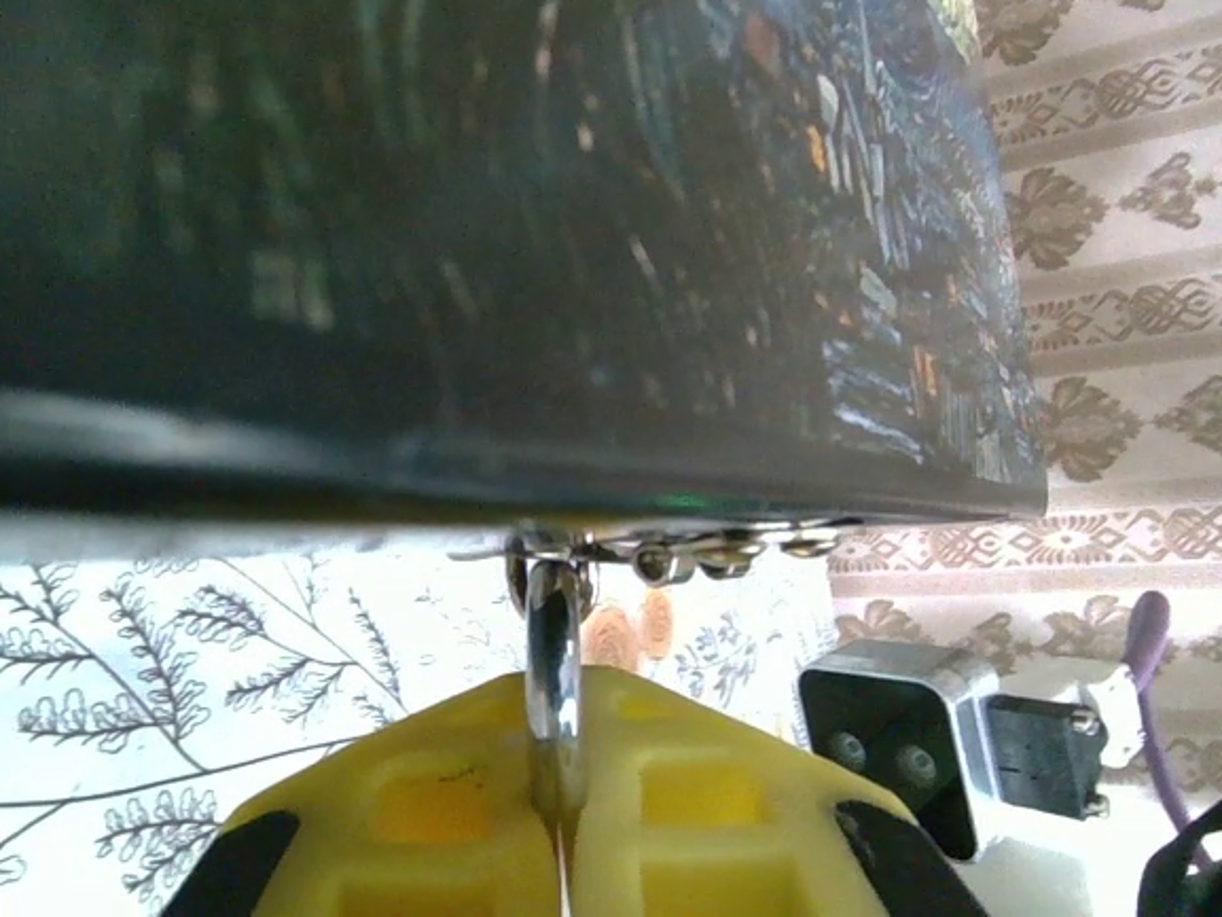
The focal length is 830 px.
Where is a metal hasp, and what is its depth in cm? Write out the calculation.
Location: (551, 587)
Endpoints: (550, 561), (560, 877)
Span in pixels = √((560 - 550)² + (877 - 561)²) = 316 px
Physical span ≈ 2.3 cm
Distance from the camera = focal length · physical span / span in pixels = 830 · 2.3 / 316 = 6.0 cm
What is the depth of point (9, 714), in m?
0.100
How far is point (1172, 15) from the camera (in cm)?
51.4
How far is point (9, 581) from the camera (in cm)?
10.2
